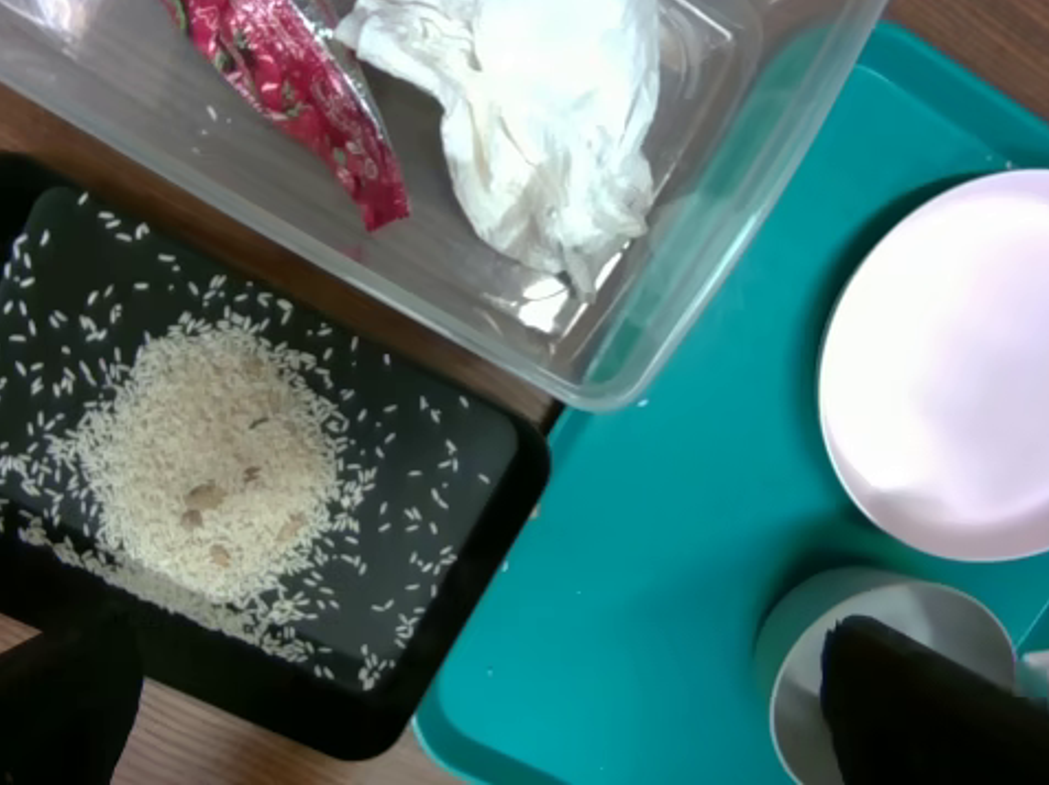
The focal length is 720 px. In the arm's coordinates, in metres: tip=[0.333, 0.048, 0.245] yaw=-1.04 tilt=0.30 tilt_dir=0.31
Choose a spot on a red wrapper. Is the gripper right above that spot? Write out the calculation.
Red wrapper: pixel (297, 93)
Spot straight below the gripper: (449, 375)
Error right in the image ≈ -0.062 m
Error up in the image ≈ 0.120 m
Image right, in the arm's axes = (cos(yaw), sin(yaw)) = (cos(-1.04), sin(-1.04)) = (0.506, -0.862)
Image up, in the arm's axes = (-sin(yaw), cos(yaw)) = (0.862, 0.506)
Move = error right × image right + error up × image up = -0.062 × (0.506, -0.862) + 0.120 × (0.862, 0.506) = (0.072, 0.114) m
Goal = tip + move = (0.333, 0.048) + (0.072, 0.114) = (0.405, 0.162) m
Length of the move = √(0.072² + 0.114²) = 0.135 m
Lined up (within 0.02 m)? 0.135 ≥ 0.02, so no
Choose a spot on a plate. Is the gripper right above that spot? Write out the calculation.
Plate: pixel (1001, 355)
Spot straight below the gripper: (449, 375)
Error right in the image ≈ 0.275 m
Error up in the image ≈ 0.012 m
Image right, in the arm's axes = (cos(yaw), sin(yaw)) = (cos(-1.04), sin(-1.04)) = (0.506, -0.862)
Image up, in the arm's axes = (-sin(yaw), cos(yaw)) = (0.862, 0.506)
Move = error right × image right + error up × image up = 0.275 × (0.506, -0.862) + 0.012 × (0.862, 0.506) = (0.149, -0.231) m
Goal = tip + move = (0.333, 0.048) + (0.149, -0.231) = (0.482, -0.183) m
Length of the move = √(0.149² + (-0.231)²) = 0.275 m
Lined up (within 0.02 m)? 0.275 ≥ 0.02, so no
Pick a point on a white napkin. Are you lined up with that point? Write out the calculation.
White napkin: pixel (528, 104)
Spot straight below the gripper: (449, 375)
Error right in the image ≈ 0.031 m
Error up in the image ≈ 0.116 m
Image right, in the arm's axes = (cos(yaw), sin(yaw)) = (cos(-1.04), sin(-1.04)) = (0.506, -0.862)
Image up, in the arm's axes = (-sin(yaw), cos(yaw)) = (0.862, 0.506)
Move = error right × image right + error up × image up = 0.031 × (0.506, -0.862) + 0.116 × (0.862, 0.506) = (0.116, 0.032) m
Goal = tip + move = (0.333, 0.048) + (0.116, 0.032) = (0.449, 0.080) m
Length of the move = √(0.116² + 0.032²) = 0.120 m
Lined up (within 0.02 m)? 0.120 ≥ 0.02, so no
